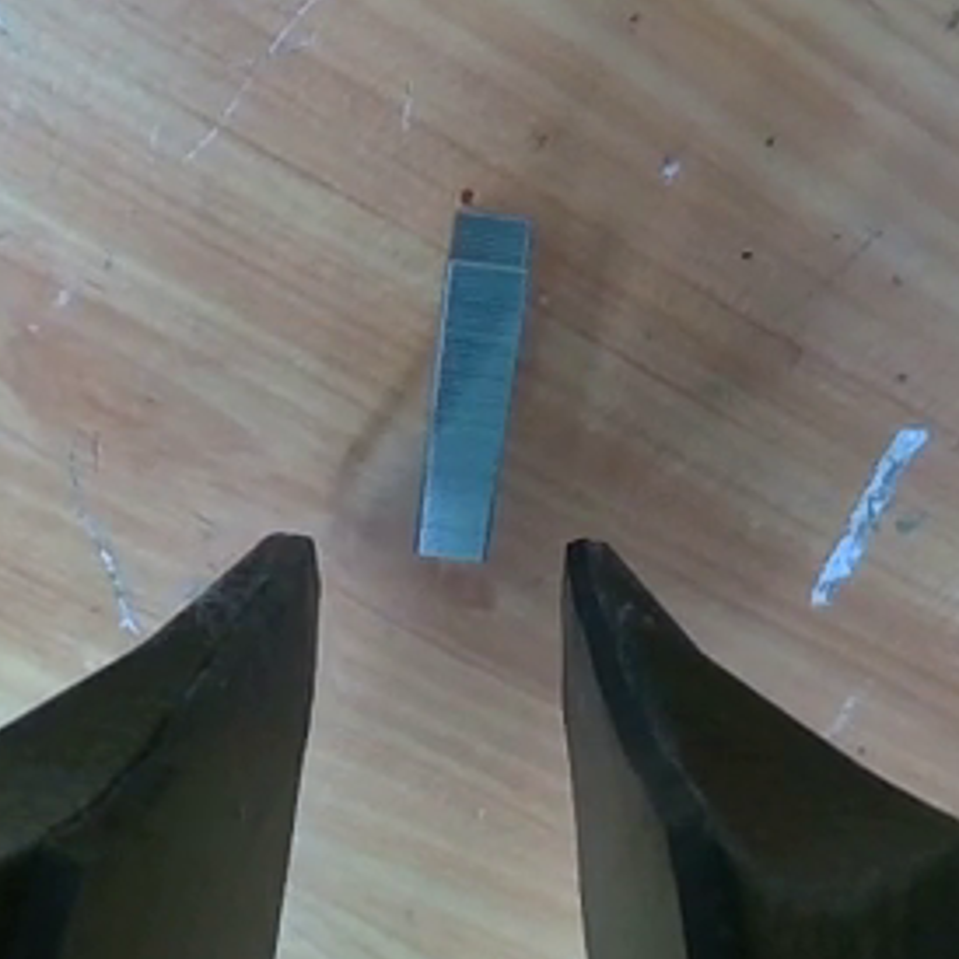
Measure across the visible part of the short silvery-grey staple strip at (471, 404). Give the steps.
Actual size ~ 3.7 cm
Endpoints: (451, 561), (496, 214)
Size in pixels = sqrt((496 - 451)**2 + (561 - 214)**2) = 350 px
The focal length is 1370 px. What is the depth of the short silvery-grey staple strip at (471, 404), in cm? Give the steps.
Depth = focal length * actual size / size in pixels = 1370 * 3.7 / 350 = 14.5 cm
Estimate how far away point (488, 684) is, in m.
0.17
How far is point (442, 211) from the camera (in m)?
0.14
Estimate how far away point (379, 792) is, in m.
0.18
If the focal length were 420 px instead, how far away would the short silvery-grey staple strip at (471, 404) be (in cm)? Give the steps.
Depth = focal length * actual size / size in pixels = 420 * 3.7 / 350 = 4.4 cm
